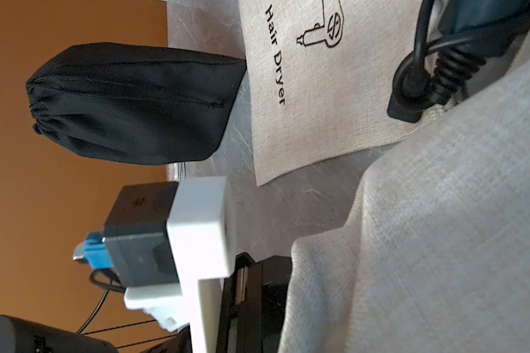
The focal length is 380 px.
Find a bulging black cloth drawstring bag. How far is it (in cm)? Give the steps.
Pixel: (126, 103)
Endpoints: (128, 163), (139, 46)
Size in the image = sqrt((139 - 128)**2 + (163 - 46)**2) = 118 px
Real size ~ 12.6 cm
Depth = focal length * real size / size in the image = 380 * 12.6 / 118 = 40.6 cm
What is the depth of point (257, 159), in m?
0.403
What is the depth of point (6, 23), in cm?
65.0
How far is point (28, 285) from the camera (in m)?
0.651
